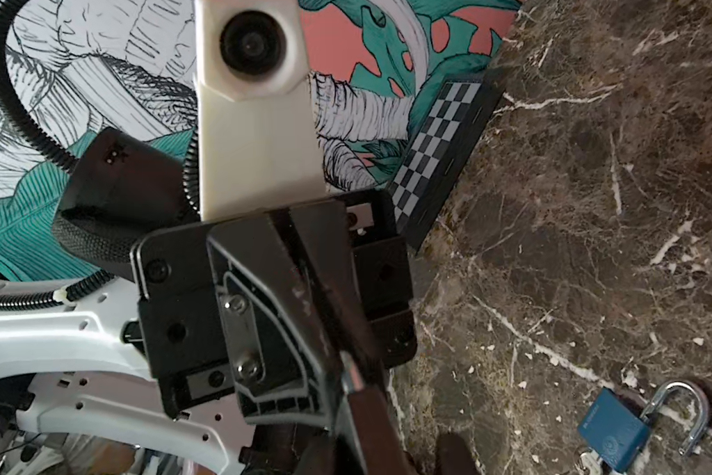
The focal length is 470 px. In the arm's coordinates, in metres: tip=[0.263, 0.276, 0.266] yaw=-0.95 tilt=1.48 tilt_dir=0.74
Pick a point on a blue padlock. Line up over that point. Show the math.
Blue padlock: pixel (615, 432)
Going straight down, the gripper lands: below the image
Gap right in the image ≈ -0.063 m
Gap up in the image ≈ 0.113 m
Image right, in the arm's axes = (cos(yaw), sin(yaw)) = (cos(-0.95), sin(-0.95)) = (0.582, -0.813)
Image up, in the arm's axes = (-sin(yaw), cos(yaw)) = (0.813, 0.582)
Move = gap right · image right + gap up · image up = -0.063 · (0.582, -0.813) + 0.113 · (0.813, 0.582) = (0.055, 0.117) m
Goal = tip + move = (0.263, 0.276) + (0.055, 0.117) = (0.318, 0.393) m
Length of the move = √(0.055² + 0.117²) = 0.129 m
Lined up to begin with (within 0.02 m)? 0.129 ≥ 0.02, so no
